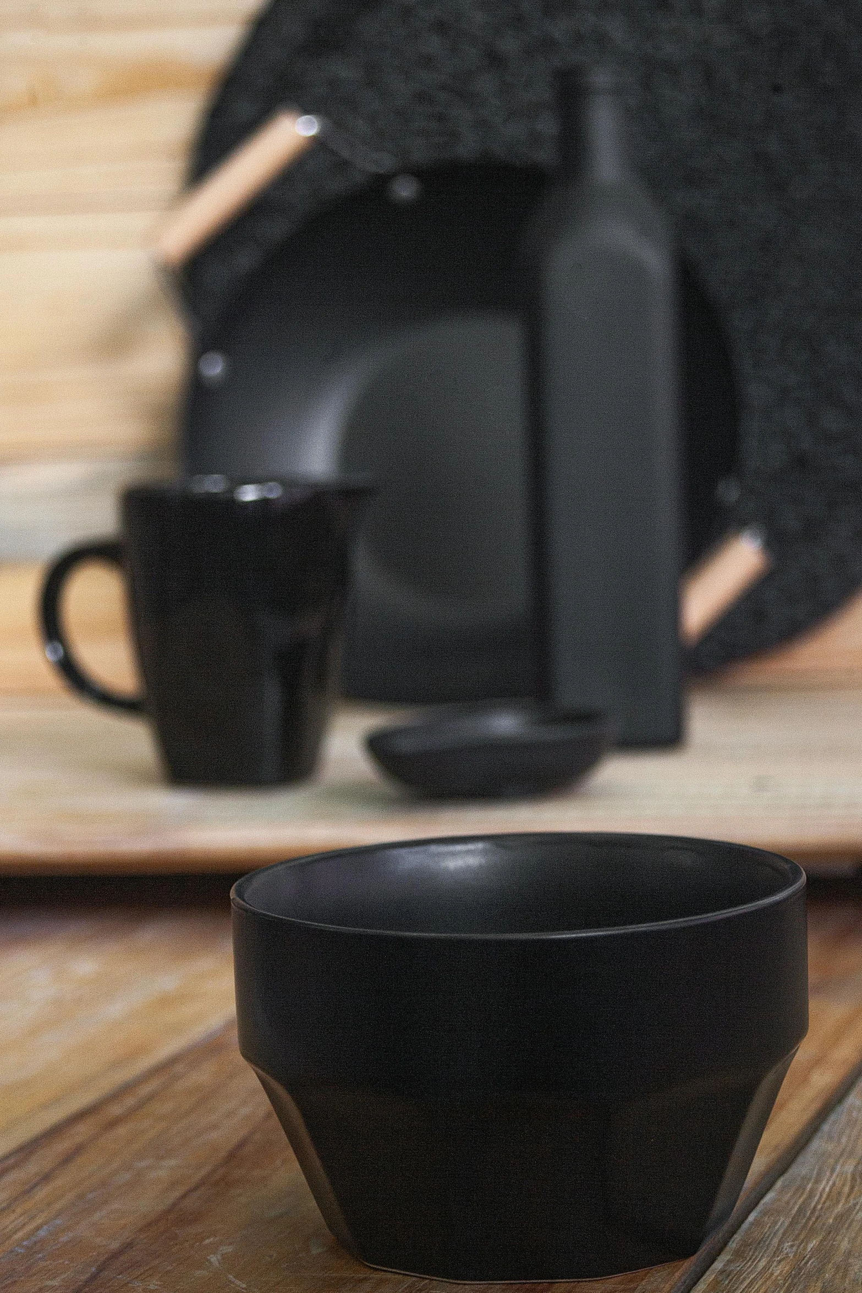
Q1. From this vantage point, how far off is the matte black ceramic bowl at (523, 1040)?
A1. 54 centimeters

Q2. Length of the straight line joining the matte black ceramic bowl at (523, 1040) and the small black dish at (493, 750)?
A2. 30 centimeters

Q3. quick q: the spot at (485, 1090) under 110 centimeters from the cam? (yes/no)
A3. yes

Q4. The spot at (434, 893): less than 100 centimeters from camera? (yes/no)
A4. yes

